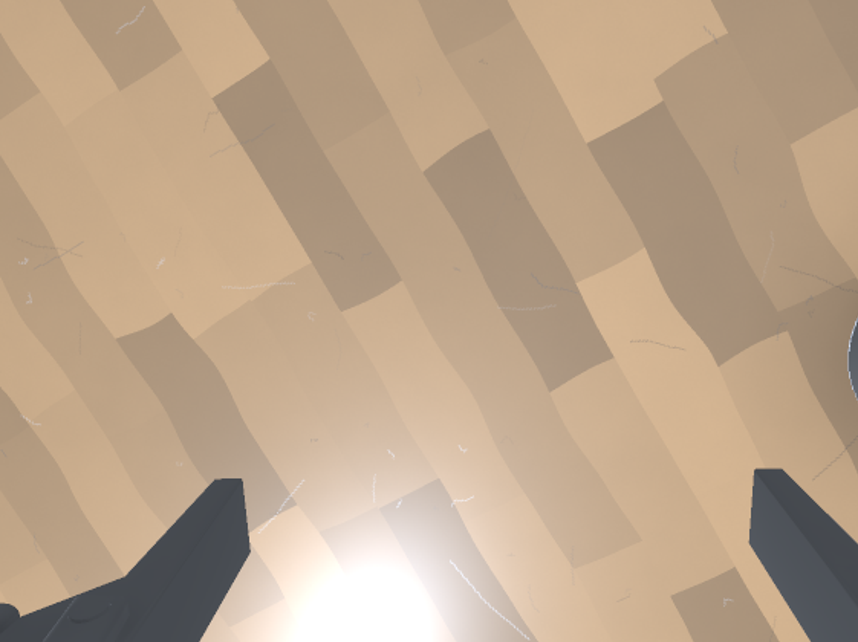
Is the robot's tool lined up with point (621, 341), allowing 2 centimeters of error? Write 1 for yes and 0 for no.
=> 0
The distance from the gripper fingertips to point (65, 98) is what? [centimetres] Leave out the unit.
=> 21.8
